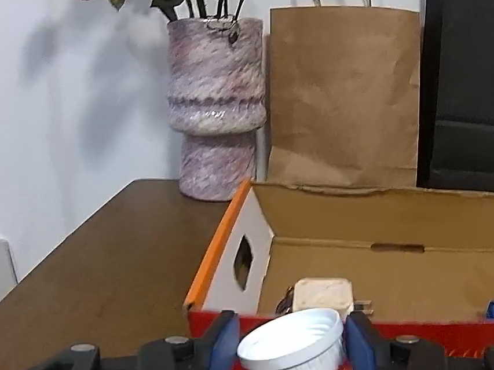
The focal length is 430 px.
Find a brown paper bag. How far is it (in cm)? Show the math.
Pixel: (343, 90)
Edge pixels: (269, 72), (419, 76)
Apparent span = √((419 − 269)² + (76 − 72)²) = 150 px
Actual span ≈ 20.3 cm
Depth = focal length × actual span ÷ apparent span = 430 × 20.3 ÷ 150 = 58.2 cm
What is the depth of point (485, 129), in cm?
50.8
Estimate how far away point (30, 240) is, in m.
0.761
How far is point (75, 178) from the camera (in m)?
0.702
